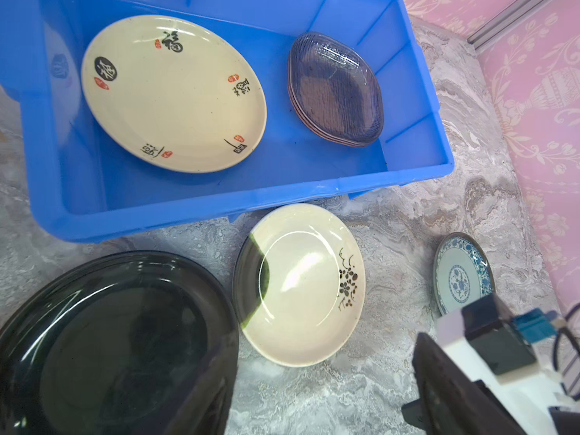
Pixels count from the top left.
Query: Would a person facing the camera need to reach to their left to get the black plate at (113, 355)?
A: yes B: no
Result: B
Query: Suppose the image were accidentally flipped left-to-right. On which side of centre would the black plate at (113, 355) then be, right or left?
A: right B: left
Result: A
